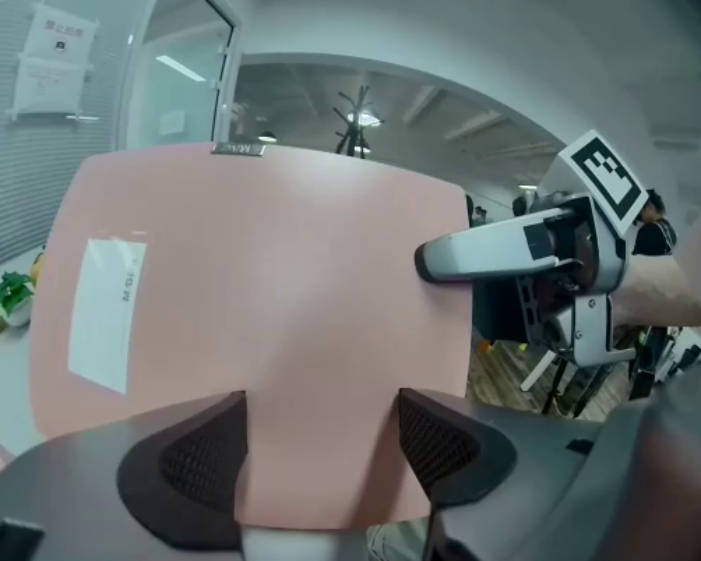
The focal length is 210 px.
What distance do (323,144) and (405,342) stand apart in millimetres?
4978

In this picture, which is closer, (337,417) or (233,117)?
(337,417)

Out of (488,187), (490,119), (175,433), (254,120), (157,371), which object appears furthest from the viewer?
(488,187)

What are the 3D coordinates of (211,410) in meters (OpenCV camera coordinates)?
(-0.046, 0.044, 0.055)

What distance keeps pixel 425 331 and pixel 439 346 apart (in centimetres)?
1.2

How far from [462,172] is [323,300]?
516.3cm

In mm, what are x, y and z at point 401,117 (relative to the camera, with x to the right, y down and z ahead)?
(1057, -3167, 3557)

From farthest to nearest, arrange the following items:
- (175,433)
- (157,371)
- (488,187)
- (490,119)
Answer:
(488,187), (490,119), (157,371), (175,433)

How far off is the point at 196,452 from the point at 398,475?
93mm

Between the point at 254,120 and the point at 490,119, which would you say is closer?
the point at 490,119

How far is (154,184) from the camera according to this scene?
0.09 meters

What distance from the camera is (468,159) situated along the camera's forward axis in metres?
3.90

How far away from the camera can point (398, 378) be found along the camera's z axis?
9.5cm

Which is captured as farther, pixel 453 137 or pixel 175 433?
pixel 453 137

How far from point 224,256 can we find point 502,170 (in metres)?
5.65

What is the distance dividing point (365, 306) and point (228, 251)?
0.07 meters

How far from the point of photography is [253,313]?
89 mm

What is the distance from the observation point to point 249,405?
0.08m

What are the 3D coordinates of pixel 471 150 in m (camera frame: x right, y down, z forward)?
(2.559, -2.710, 3.786)

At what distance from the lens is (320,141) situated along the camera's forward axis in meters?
4.04

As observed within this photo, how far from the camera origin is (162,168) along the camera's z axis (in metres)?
0.09

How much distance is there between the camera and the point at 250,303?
0.09 metres

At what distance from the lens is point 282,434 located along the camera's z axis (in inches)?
3.03
